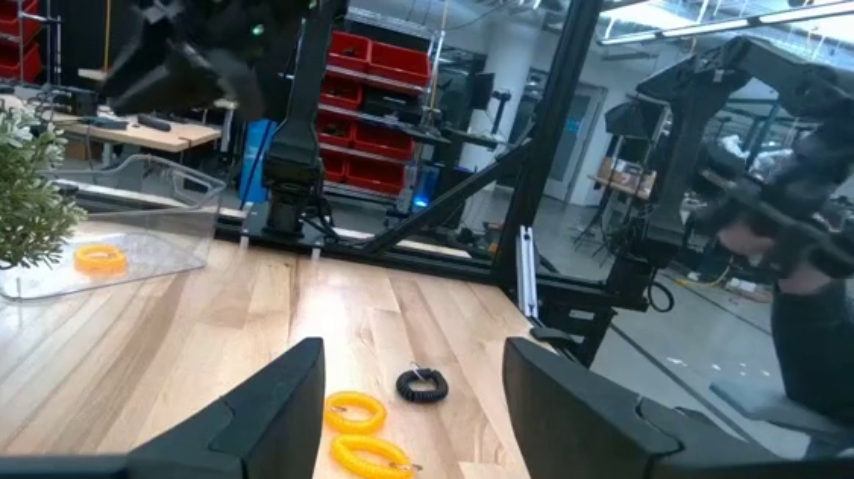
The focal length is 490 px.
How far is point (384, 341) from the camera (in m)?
0.548
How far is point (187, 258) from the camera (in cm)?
61.1
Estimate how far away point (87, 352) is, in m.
0.406
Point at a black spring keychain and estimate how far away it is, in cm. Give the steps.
Location: (420, 396)
Edge pixels: (399, 377), (447, 394)
Span in the image = √((447 - 399)² + (394 - 377)²) = 51 px
Real span ≈ 4.6 cm
Distance = focal length × real span / span in the image = 490 × 4.6 / 51 = 44.2 cm
